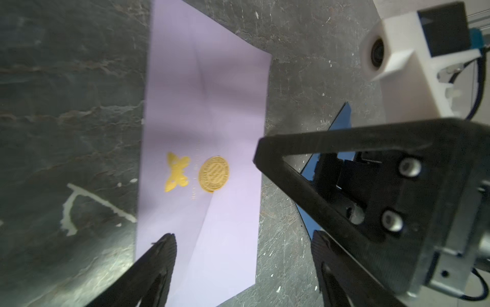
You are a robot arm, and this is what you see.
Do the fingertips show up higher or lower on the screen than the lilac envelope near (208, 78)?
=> Lower.
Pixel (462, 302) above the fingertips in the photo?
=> No.
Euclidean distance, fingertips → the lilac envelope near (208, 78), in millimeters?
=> 112 millimeters.
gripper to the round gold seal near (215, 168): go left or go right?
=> Left.
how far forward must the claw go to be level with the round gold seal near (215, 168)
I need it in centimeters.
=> 5.7 centimeters.
